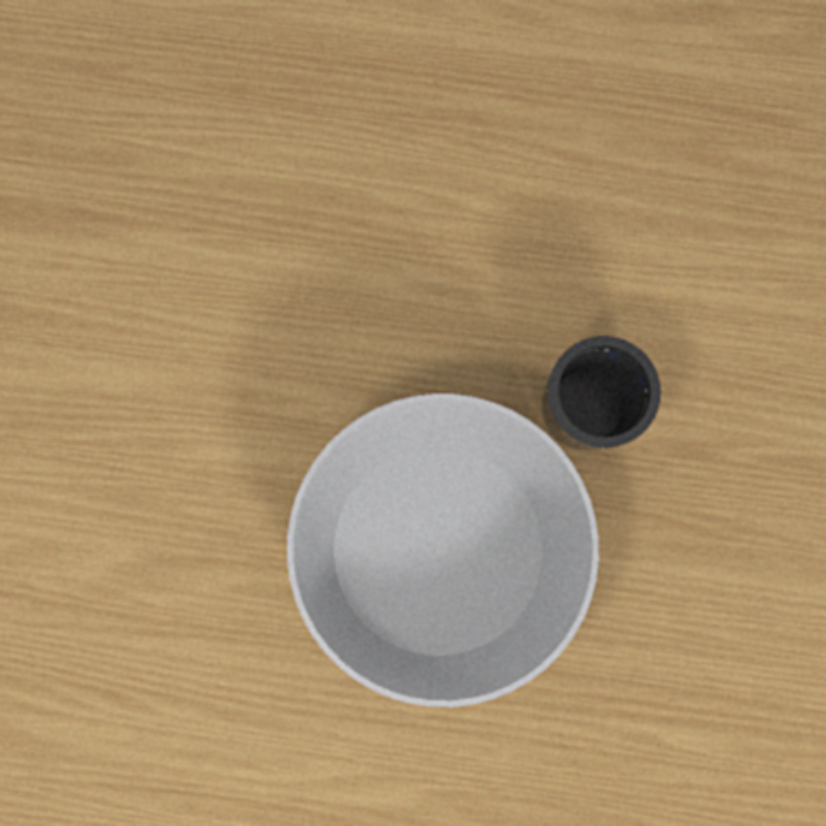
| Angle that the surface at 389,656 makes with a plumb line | 23° |
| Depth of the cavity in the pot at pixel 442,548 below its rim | 0.051 m |
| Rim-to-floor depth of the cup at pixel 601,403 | 0.051 m |
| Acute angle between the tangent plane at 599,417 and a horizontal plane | 0° |
